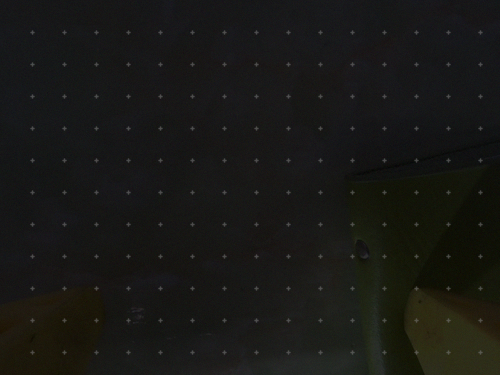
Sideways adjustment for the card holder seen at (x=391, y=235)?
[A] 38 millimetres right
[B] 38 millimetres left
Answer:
A
